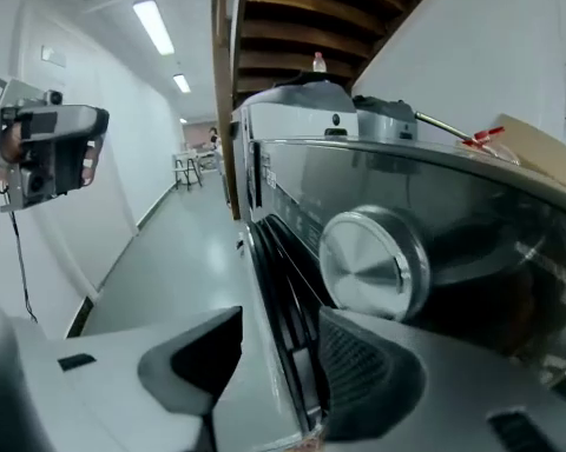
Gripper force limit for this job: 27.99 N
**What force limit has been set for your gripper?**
27.99 N

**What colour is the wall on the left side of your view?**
White

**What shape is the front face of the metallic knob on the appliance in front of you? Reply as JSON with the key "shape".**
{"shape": "round"}

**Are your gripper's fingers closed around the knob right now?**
No, they aren't

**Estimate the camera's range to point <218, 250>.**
1.45 metres.

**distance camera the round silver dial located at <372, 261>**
0.07 metres.

